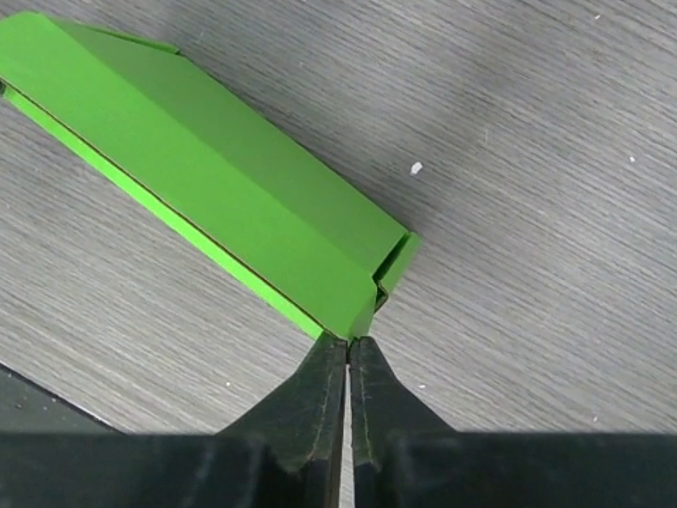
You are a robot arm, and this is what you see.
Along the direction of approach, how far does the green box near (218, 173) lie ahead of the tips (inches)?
Approx. 1.4 in.
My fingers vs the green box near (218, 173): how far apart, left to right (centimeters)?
3.5 cm to the left.
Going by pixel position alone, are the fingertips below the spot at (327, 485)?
No.
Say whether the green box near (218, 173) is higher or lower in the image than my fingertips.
Higher.
